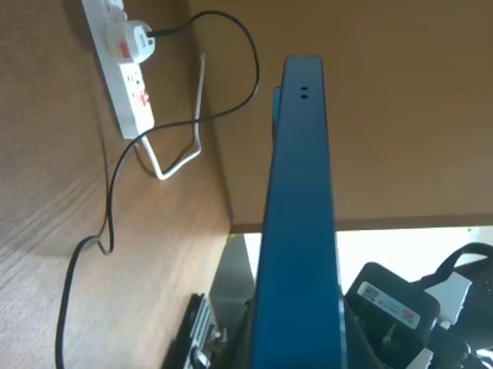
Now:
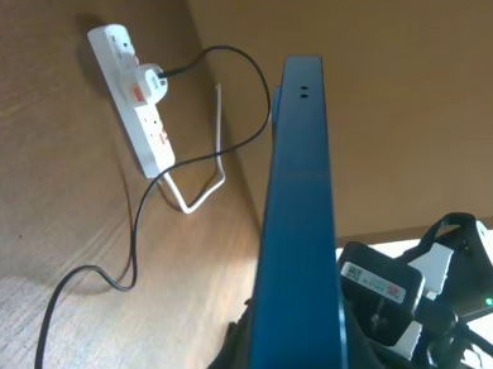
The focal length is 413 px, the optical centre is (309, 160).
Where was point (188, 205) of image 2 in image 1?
[163, 171]
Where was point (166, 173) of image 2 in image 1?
[144, 136]
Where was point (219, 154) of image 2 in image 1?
[197, 122]
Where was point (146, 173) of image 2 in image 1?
[123, 134]
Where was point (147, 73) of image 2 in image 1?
[135, 30]
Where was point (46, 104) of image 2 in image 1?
[27, 46]
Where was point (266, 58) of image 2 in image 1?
[254, 33]
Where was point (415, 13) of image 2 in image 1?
[407, 6]
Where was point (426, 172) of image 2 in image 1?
[400, 165]
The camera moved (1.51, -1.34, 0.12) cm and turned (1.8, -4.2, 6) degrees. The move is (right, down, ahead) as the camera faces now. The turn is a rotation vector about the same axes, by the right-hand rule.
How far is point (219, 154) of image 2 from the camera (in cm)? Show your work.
Match in image 1: (197, 122)
Lens distortion: small
Corrected for the turn = (197, 122) rotated by (-1.8, 4.2, -6) degrees = (226, 146)
Disparity in y = 146 − 154 = -8 px, too small to triangulate
Depth ≈ 84.9 cm
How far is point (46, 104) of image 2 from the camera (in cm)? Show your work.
Match in image 1: (27, 46)
Lens distortion: small
Corrected for the turn = (27, 46) rotated by (-1.8, 4.2, -6) degrees = (62, 92)
Disparity in x = 62 − 46 = 16 px
Pixels from centre = 62 − 309 = -247 px
Depth = (focal length × move right − pixels from centre × move ahead) ÷ disparity = (413 × 1.51 − (-247) × 0.12) ÷ 16 = (623.63 − (-29.64)) ÷ 16 = 653.27 ÷ 16 = 40.8 cm
